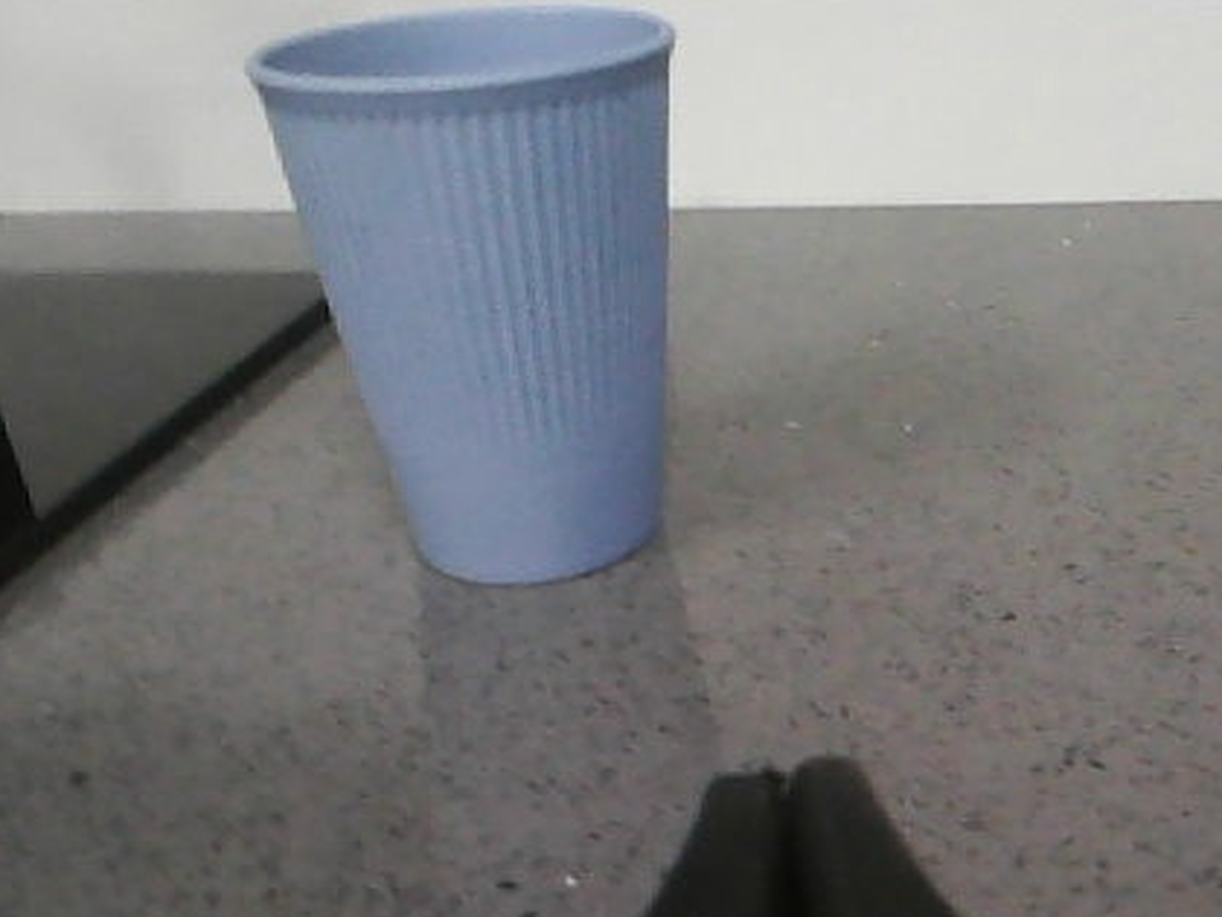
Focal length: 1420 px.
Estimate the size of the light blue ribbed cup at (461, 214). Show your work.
Real size ~ 12.3 cm
Edges: (461, 13), (461, 574)
Apparent size = 574 - 13 = 561 px
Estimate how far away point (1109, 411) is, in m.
0.372
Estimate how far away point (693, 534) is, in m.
0.324
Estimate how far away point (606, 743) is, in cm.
25.3
